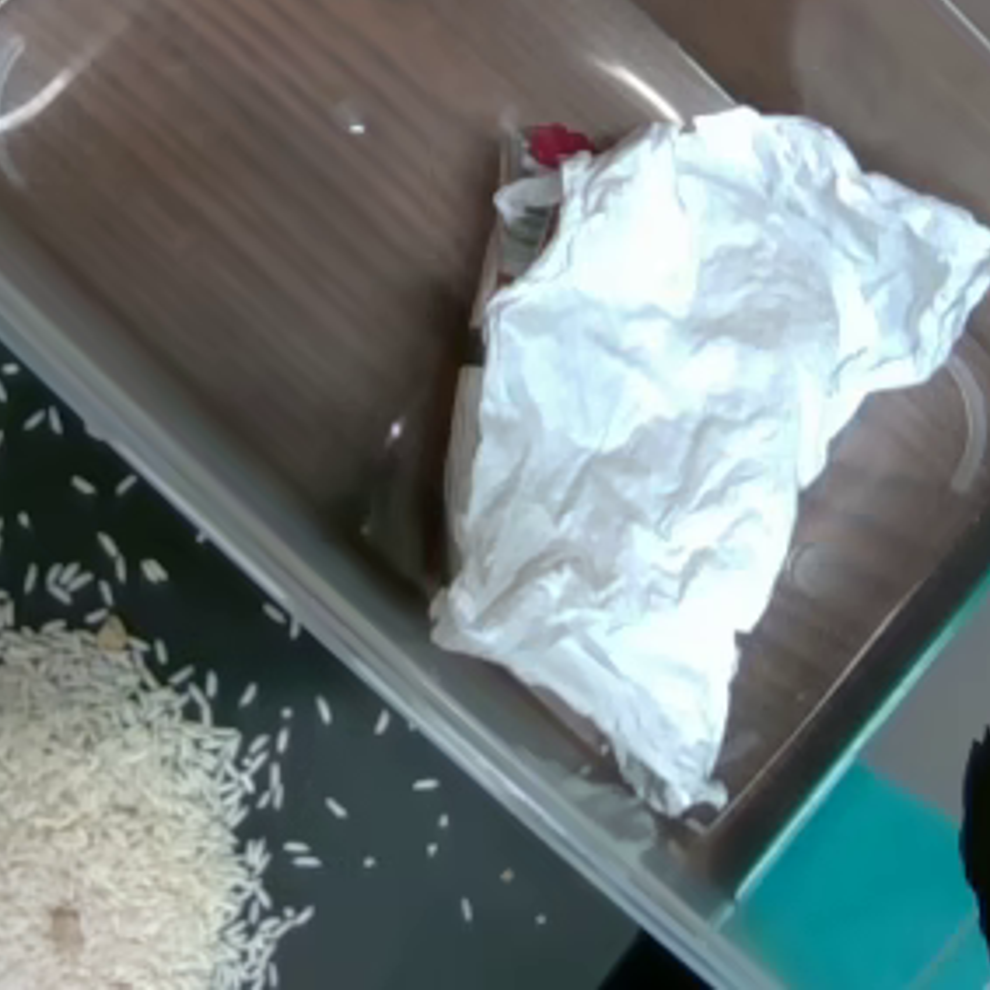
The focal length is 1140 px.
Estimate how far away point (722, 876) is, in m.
0.302
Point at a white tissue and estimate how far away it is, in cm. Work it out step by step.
Location: (757, 285)
Endpoints: (484, 331), (799, 498)
Span in the image = √((799 - 484)² + (498 - 331)²) = 357 px
Actual span ≈ 8.0 cm
Depth = focal length × actual span / span in the image = 1140 × 8.0 / 357 = 25.5 cm
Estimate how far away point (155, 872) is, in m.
0.283
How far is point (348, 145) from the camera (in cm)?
30.5
